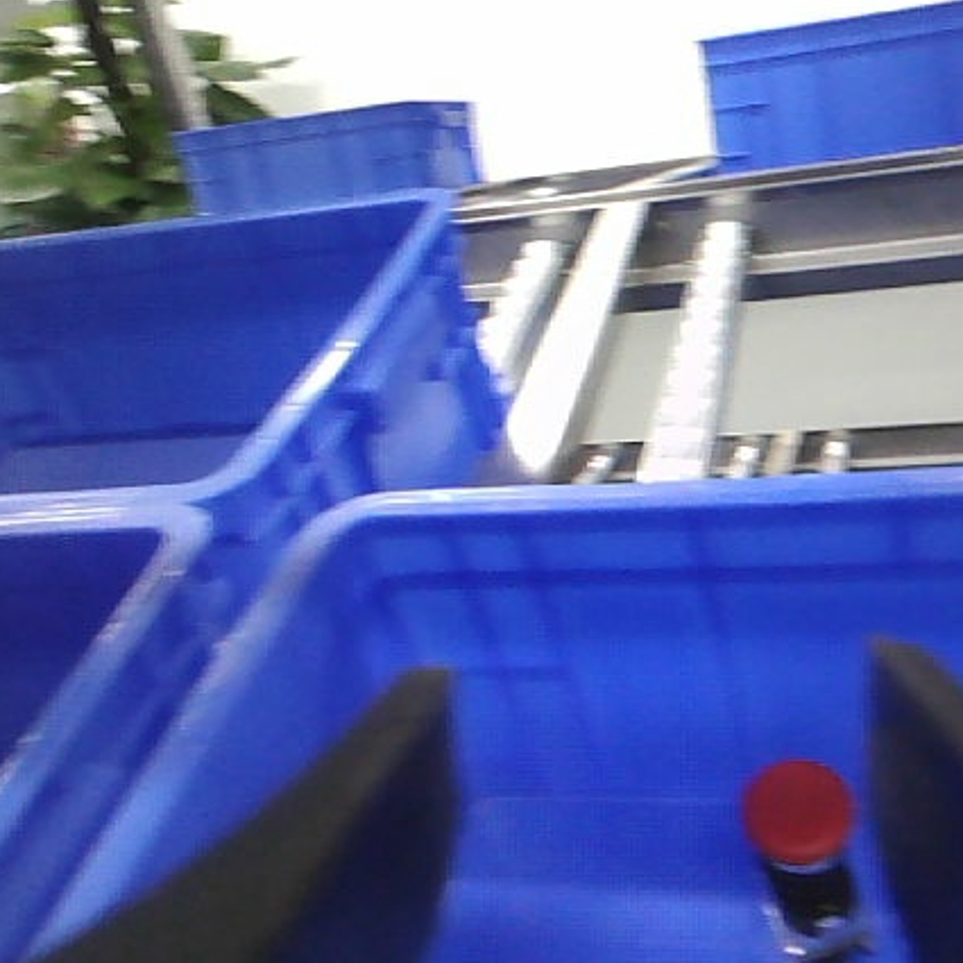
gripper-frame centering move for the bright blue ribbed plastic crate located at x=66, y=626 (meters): 0.25 to the left / 0.18 down
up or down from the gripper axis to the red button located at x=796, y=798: down
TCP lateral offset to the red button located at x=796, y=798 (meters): 0.05 to the right
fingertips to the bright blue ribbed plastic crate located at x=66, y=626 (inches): 17
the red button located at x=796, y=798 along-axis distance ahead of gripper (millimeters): 215
